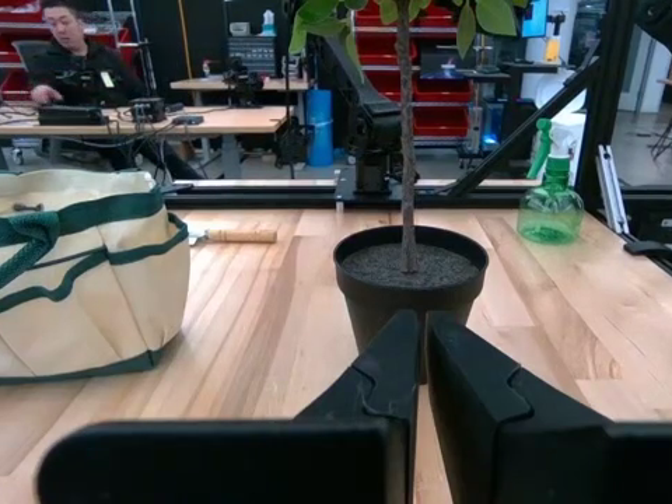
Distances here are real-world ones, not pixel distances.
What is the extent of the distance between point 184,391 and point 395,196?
478 millimetres

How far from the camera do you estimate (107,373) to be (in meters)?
0.385

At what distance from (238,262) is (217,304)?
0.339 ft

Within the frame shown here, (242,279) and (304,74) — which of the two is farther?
(304,74)

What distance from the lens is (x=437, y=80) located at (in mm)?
4018

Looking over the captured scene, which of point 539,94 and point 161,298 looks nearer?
point 161,298

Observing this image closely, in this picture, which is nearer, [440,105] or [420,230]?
[420,230]

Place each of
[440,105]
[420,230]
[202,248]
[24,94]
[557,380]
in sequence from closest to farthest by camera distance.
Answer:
[557,380] < [420,230] < [202,248] < [440,105] < [24,94]

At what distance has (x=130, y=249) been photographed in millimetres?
356

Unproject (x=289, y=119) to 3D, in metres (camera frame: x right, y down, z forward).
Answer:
(-0.216, -0.626, 2.182)

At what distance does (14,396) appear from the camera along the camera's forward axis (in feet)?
1.216

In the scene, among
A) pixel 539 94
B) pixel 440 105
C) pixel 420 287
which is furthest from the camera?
pixel 440 105

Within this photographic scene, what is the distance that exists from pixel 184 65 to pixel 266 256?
4707mm

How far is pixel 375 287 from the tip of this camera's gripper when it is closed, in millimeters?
202

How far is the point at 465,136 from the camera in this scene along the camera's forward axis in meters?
4.400

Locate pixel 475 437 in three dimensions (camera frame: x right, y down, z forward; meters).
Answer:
(0.021, 0.028, 0.065)

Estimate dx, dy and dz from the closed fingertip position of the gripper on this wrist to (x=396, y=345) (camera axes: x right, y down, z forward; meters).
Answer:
(-0.010, -0.003, -0.025)

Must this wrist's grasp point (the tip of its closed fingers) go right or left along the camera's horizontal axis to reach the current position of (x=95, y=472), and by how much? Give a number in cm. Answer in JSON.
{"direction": "left", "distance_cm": 4.0}

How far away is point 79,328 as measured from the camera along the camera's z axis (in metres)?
0.357

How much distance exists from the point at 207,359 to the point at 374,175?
435mm

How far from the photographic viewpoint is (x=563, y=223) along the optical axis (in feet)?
1.941

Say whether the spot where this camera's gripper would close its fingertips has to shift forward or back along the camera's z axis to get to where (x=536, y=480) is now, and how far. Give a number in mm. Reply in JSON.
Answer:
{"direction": "back", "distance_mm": 63}

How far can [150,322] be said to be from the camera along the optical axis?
0.380 m

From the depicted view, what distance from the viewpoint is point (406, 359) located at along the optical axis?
7.7 cm

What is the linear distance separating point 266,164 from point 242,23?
185.5 centimetres

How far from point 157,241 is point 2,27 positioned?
206.28 inches

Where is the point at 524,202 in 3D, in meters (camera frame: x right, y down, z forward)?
(0.273, -0.072, 0.633)
